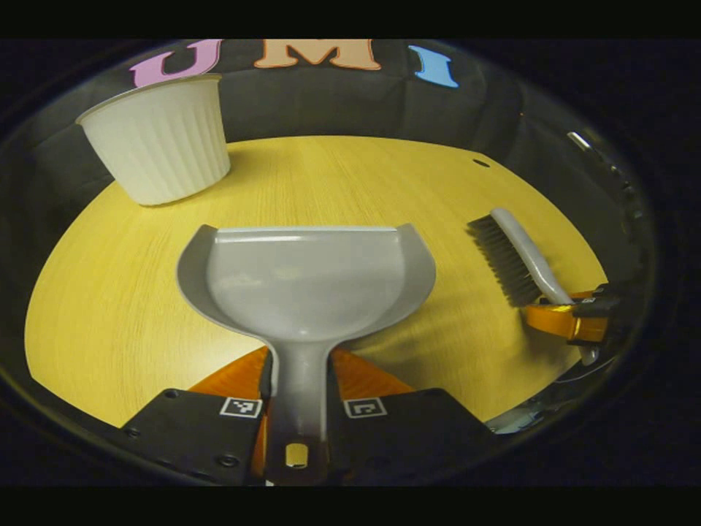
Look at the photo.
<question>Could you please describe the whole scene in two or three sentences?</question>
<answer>A gripper with orange fingers holds a grey dustpan by its handle above a yellowish wooden table, while a second gripper on the right holds a grey brush with dark bristles. A white ribbed bin stands at the upper left of the table. Behind the table is a dark backdrop bearing the colourful letters U, M and I.</answer>
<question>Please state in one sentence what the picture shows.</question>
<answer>The picture shows a wide-angle view of a gripper holding a grey dustpan over a light wooden table, with a brush held by another gripper on the right and a white bin at the upper left.</answer>
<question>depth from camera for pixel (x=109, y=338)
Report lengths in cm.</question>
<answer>11.2 cm</answer>
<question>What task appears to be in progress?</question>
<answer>The grippers appear to be sweeping the table with a brush and dustpan.</answer>
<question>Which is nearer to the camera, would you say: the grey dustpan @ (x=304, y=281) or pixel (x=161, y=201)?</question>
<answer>The grey dustpan @ (x=304, y=281)</answer>
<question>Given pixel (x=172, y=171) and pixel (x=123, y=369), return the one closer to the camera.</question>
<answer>Pixel (x=123, y=369)</answer>
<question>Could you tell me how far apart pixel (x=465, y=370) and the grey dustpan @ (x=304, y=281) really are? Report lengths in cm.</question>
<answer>15.2 cm</answer>
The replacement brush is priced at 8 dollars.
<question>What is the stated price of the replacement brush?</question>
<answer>8 dollars</answer>
